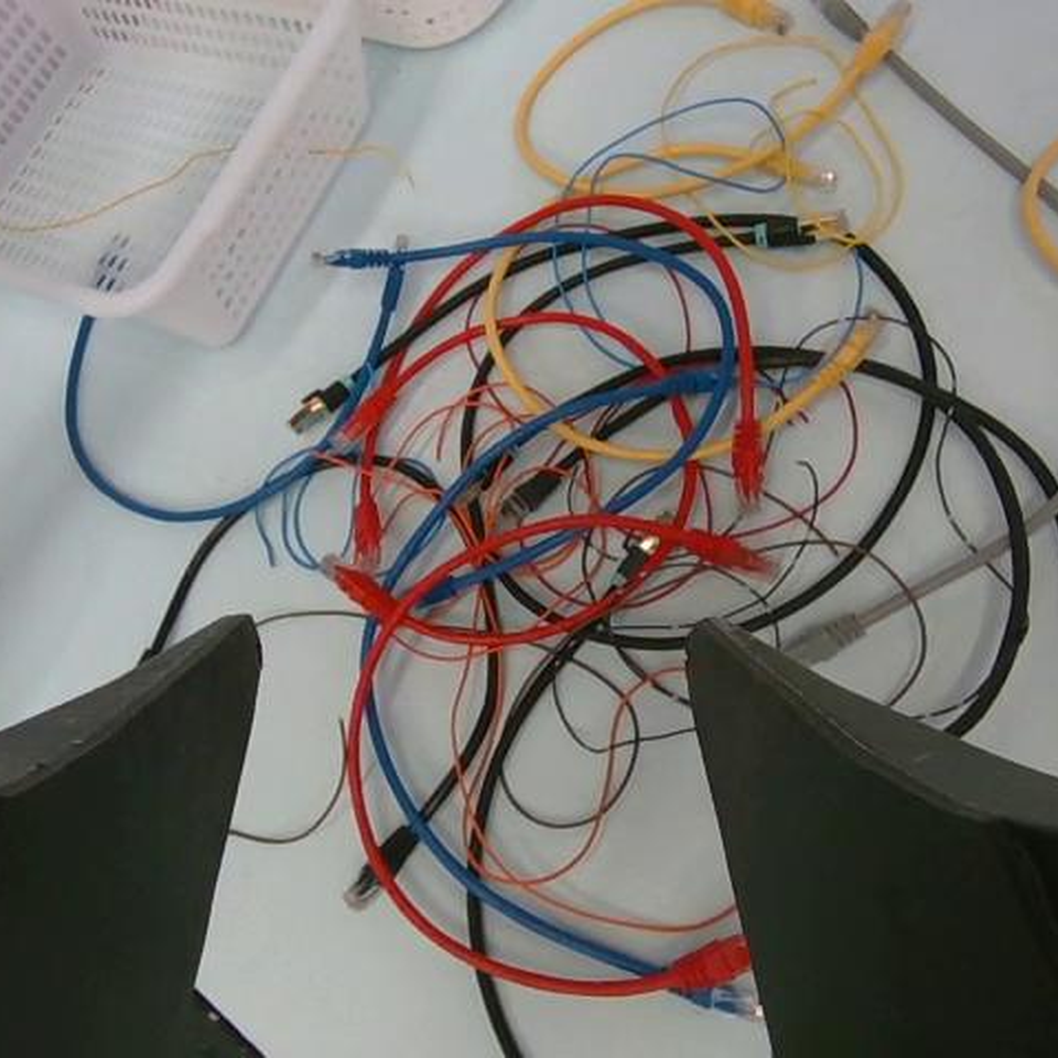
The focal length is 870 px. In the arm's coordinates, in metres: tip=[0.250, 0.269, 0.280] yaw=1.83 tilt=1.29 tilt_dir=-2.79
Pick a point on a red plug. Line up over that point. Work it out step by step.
Red plug: at (710, 968)
Going straight down, the gripper lands at: (659, 784)
Error right in the image ~ 0.016 m
Error up in the image ~ -0.073 m
Image right, in the arm's axes = (cos(yaw), sin(yaw)) = (cos(1.83), sin(1.83)) = (-0.256, 0.967)
Image up, in the arm's axes = (-sin(yaw), cos(yaw)) = (-0.967, -0.256)
Move = error right * image right + error up * image up = 0.016 * (-0.256, 0.967) + (-0.073) * (-0.967, -0.256) = (0.066, 0.034) m
Target = tip + move = (0.250, 0.269) + (0.066, 0.034) = (0.316, 0.303) m
Distance to move = sqrt(0.066**2 + 0.034**2) = 0.074 m
Lined up already (within 0.02 m)? 0.074 >= 0.02, so no
